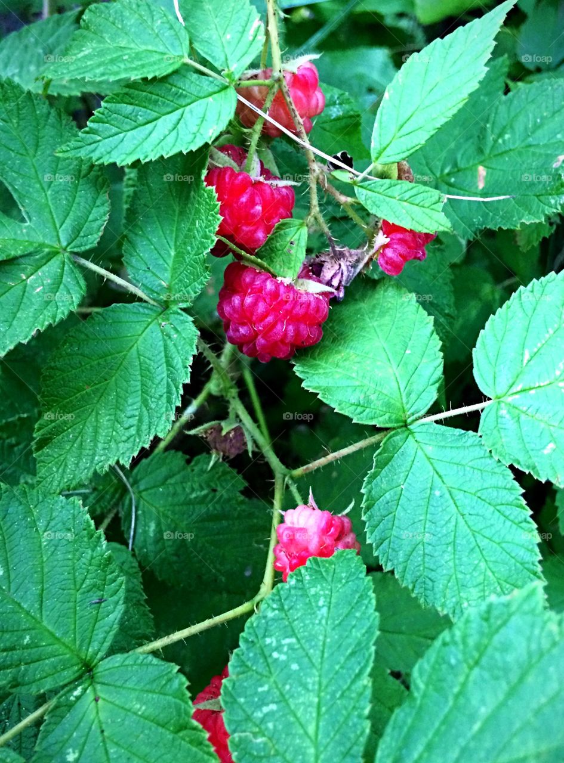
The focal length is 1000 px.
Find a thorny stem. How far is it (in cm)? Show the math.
Pixel: (379, 438)
Edge pixels: (289, 474), (490, 400)
Size in the image = √((490 − 289)² + (474 − 400)²) = 214 px
Physical size ≈ 4.1 cm
Depth = focal length × physical size ÷ size in the image = 1000 × 4.1 ÷ 214 = 19.2 cm
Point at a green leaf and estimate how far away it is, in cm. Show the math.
Pixel: (449, 517)
Edge pixels: (389, 435), (502, 592)
Size in the image = √((502 − 389)² + (592 − 435)²) = 193 px
Physical size ≈ 3.5 cm
Depth = focal length × physical size ÷ size in the image = 1000 × 3.5 ÷ 193 = 18.1 cm
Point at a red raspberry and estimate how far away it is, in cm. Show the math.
Pixel: (247, 203)
Edge pixels: (237, 146), (256, 248)
Size in the image = √((256 − 237)² + (248 − 146)²) = 104 px
Physical size ≈ 1.9 cm
Depth = focal length × physical size ÷ size in the image = 1000 × 1.9 ÷ 104 = 18.3 cm
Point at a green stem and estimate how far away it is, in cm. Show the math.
Pixel: (200, 627)
Edge pixels: (133, 650), (263, 596)
Size in the image = √((263 − 133)² + (650 − 596)²) = 141 px
Physical size ≈ 2.5 cm
Depth = focal length × physical size ÷ size in the image = 1000 × 2.5 ÷ 141 = 17.7 cm
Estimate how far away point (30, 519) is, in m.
0.181
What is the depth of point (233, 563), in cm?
22.1
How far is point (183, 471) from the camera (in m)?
0.225
